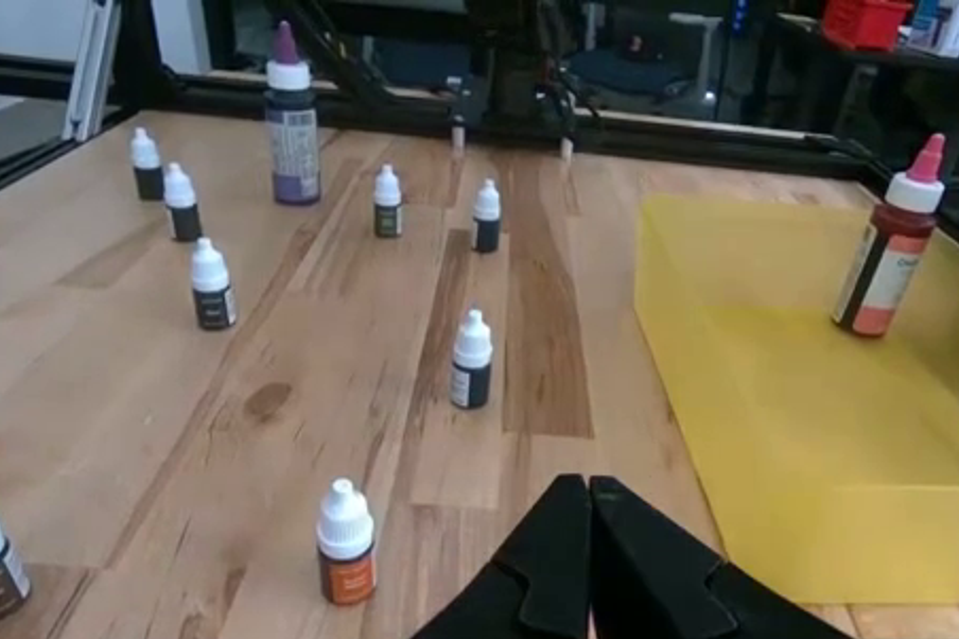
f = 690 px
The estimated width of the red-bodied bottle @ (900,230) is 3.4 cm.
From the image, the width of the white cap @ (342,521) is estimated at 1.7 cm.
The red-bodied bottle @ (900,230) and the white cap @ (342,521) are 35.8 cm apart.
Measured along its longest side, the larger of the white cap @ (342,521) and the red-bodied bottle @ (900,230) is the red-bodied bottle.
